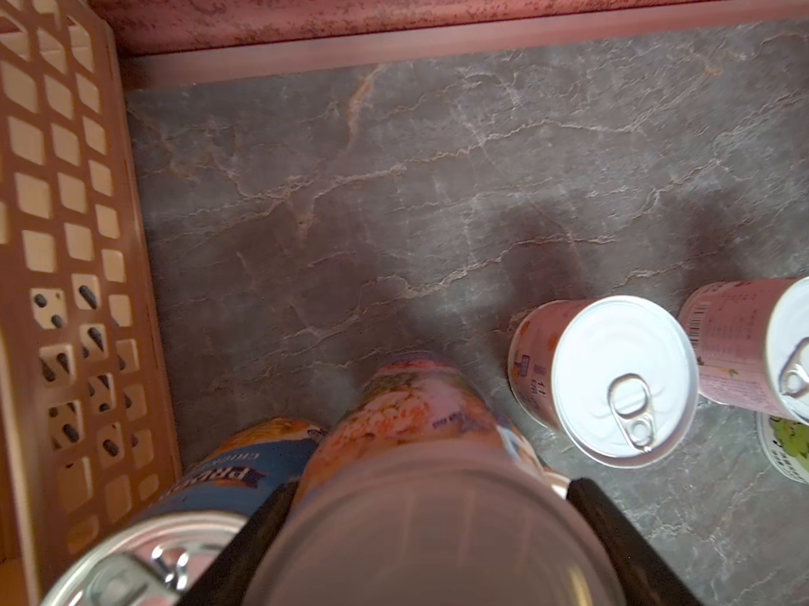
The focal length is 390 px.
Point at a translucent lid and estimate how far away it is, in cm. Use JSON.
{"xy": [436, 538], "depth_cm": 6.2}
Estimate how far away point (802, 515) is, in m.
0.26
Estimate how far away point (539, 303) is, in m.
0.25
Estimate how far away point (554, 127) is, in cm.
25.9
